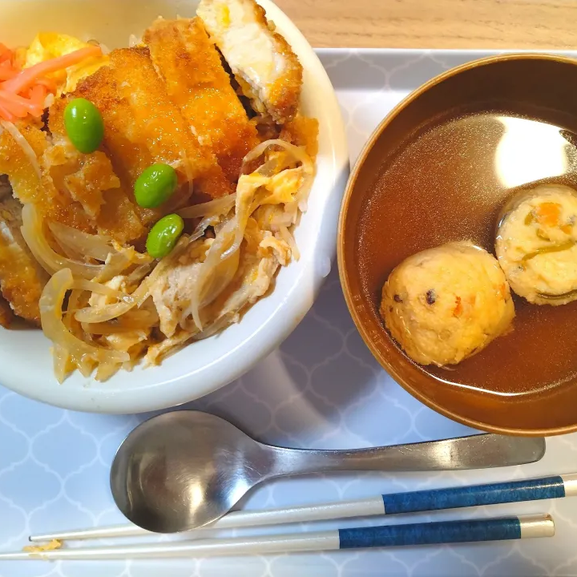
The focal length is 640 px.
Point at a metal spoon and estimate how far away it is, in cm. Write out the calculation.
Location: (235, 462)
Edge pixels: (110, 475), (542, 446)
Size in the image = √((542 − 110)² + (475 − 446)²) = 433 px
Actual size ≈ 17.2 cm
Depth = focal length × actual size / size in the image = 640 × 17.2 / 433 = 25.4 cm
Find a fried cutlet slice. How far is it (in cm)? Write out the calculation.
Location: (143, 126)
Edge pixels: (94, 73), (212, 196)
Size in the image = √((212 − 94)² + (196 − 73)²) = 170 px
Actual size ≈ 5.5 cm
Depth = focal length × actual size / size in the image = 640 × 5.5 / 170 = 20.7 cm
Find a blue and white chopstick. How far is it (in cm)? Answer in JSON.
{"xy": [374, 505], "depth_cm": 25.6}
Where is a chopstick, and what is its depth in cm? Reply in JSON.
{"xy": [315, 538], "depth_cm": 25.5}
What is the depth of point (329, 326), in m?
0.262
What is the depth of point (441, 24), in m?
0.277
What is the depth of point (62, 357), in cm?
21.2
